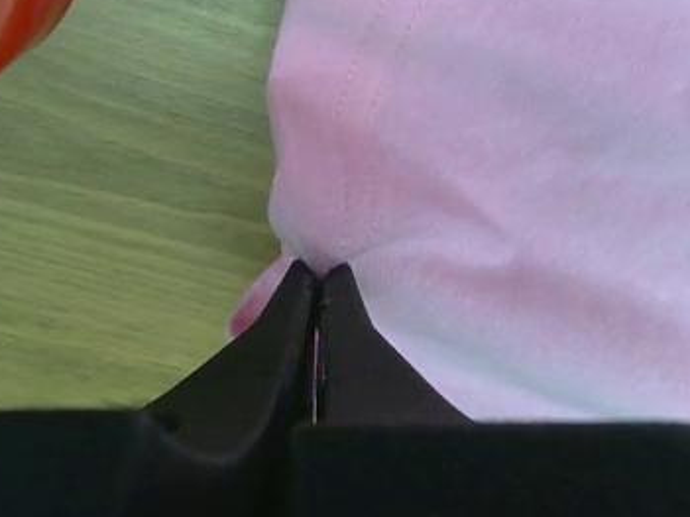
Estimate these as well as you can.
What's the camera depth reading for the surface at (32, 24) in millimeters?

70 millimeters

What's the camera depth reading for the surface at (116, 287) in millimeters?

188 millimeters

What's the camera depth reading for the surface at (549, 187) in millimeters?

161 millimeters

